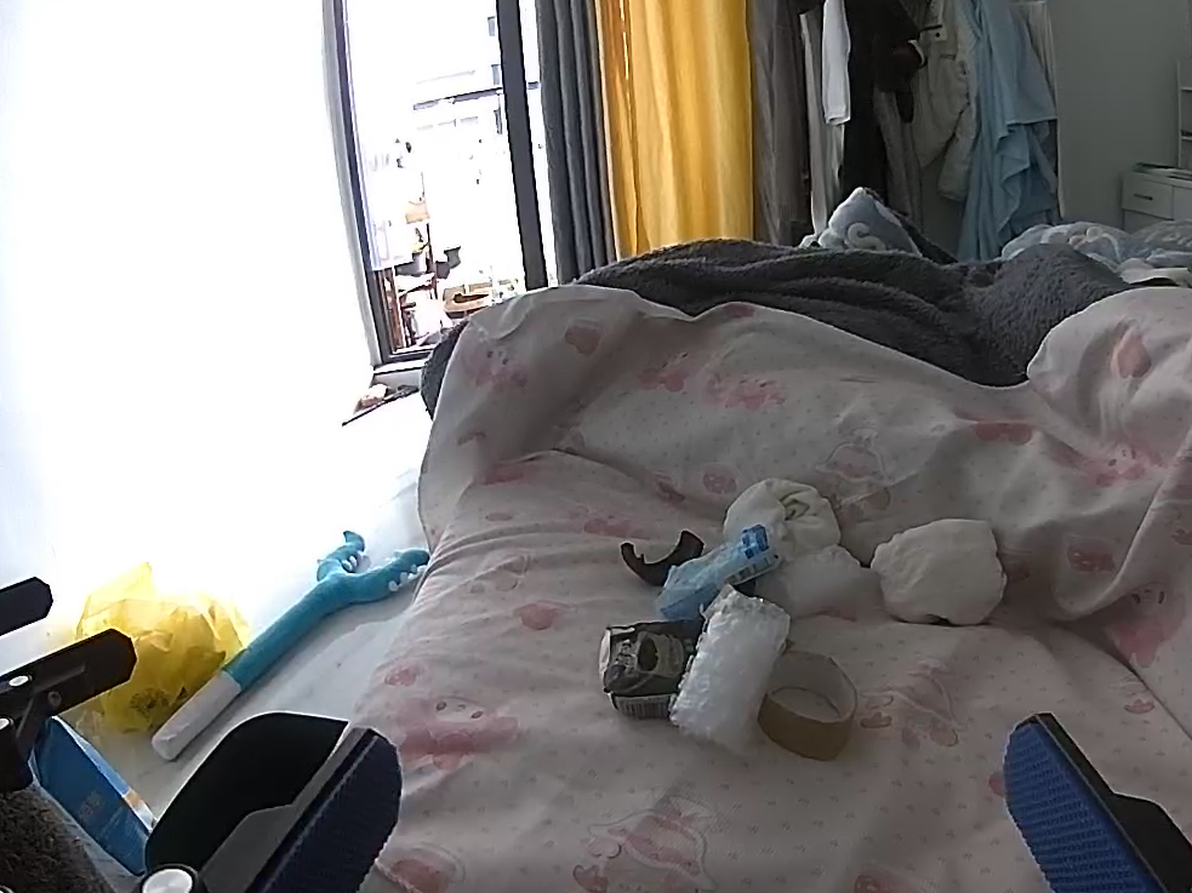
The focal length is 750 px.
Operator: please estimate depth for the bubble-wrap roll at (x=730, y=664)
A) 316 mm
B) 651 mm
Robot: A
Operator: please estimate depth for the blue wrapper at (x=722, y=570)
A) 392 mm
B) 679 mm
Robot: A
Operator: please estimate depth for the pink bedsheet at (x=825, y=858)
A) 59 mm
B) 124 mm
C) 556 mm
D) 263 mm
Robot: D
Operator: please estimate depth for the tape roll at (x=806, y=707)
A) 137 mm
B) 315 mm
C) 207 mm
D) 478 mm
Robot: B
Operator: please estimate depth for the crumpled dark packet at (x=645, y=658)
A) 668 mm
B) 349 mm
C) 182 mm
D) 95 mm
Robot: B
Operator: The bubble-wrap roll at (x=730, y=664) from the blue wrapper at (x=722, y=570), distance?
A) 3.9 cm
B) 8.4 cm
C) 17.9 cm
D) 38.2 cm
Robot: B
